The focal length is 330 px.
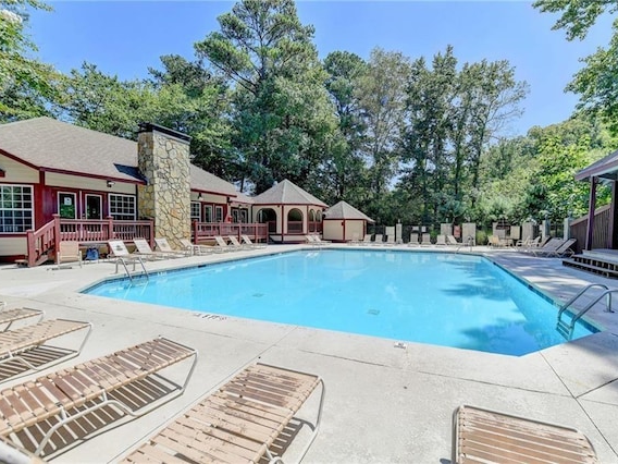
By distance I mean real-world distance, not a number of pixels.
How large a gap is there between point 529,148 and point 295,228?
30073 mm

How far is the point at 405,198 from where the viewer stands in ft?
98.2

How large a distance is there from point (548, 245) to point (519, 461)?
628 inches

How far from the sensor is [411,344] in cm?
417

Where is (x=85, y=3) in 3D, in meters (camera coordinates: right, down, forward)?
(-8.89, -9.08, 13.21)

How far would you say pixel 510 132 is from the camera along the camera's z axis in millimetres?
28592

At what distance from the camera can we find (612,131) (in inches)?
580

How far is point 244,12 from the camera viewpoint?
91.4 feet

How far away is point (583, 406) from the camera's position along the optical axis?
2.69 meters

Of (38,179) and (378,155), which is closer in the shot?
(38,179)

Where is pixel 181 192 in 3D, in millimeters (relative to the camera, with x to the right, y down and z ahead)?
(-5875, -1835, 15192)

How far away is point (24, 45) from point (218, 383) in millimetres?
11613

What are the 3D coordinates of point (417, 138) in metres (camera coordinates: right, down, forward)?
(9.72, -8.36, 29.18)

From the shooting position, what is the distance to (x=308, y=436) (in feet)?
7.68

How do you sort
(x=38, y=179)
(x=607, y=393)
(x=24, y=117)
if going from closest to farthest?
(x=607, y=393)
(x=38, y=179)
(x=24, y=117)

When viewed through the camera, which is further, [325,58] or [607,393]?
[325,58]

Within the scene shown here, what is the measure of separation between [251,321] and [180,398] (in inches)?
87.5

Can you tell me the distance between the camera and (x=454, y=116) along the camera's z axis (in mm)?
28011

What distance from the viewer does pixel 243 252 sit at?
15.8 metres

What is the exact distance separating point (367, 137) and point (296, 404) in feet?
104

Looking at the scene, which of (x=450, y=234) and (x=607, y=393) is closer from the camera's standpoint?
(x=607, y=393)

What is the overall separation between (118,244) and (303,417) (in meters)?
11.2

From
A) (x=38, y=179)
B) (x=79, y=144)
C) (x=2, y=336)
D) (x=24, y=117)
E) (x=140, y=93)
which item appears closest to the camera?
(x=2, y=336)
